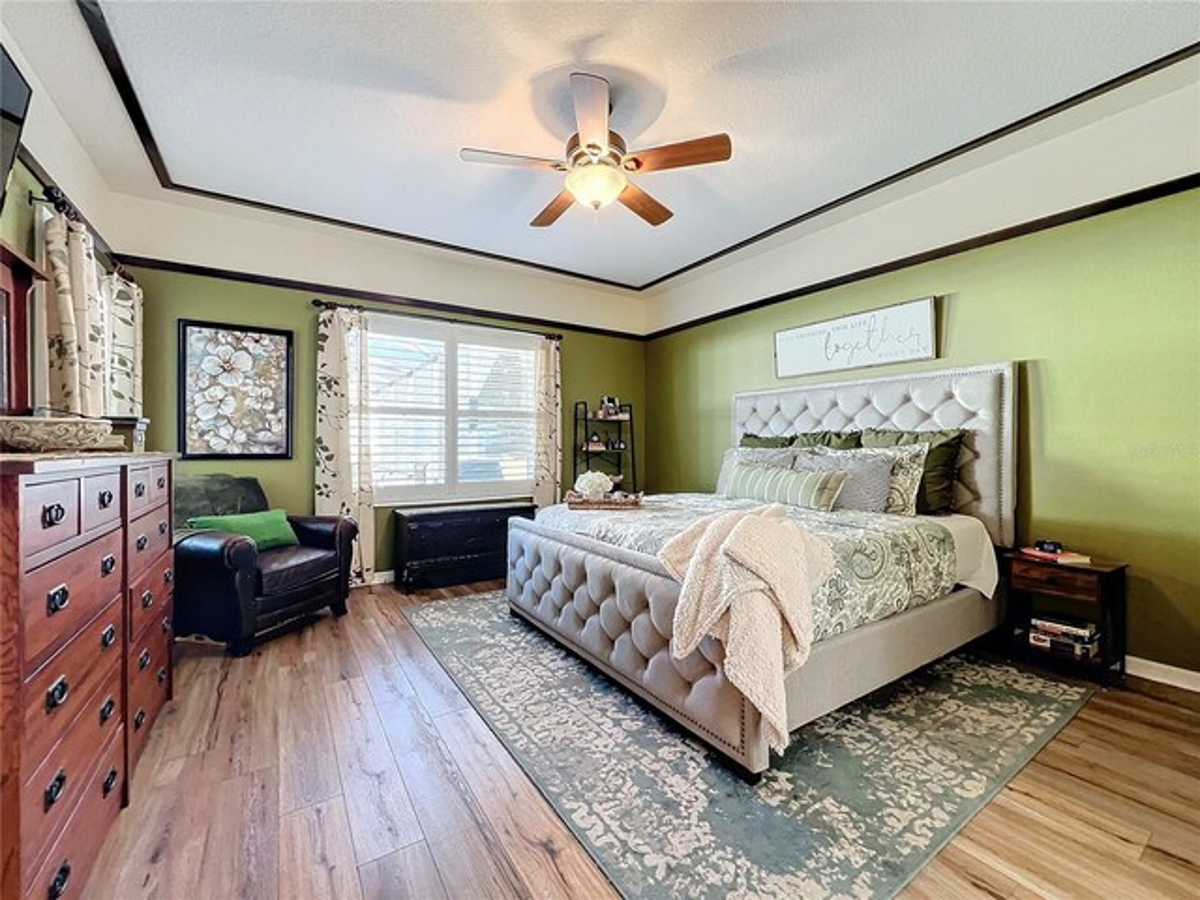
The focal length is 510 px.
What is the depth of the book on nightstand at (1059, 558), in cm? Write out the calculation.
Edges: (1021, 553), (1091, 561)
Physical span ≈ 36.8 cm
Span in the image = √((1091 - 1021)² + (561 - 553)²) = 70 px
Distance from the camera = focal length × physical span / span in the image = 510 × 36.8 / 70 = 268.1 cm
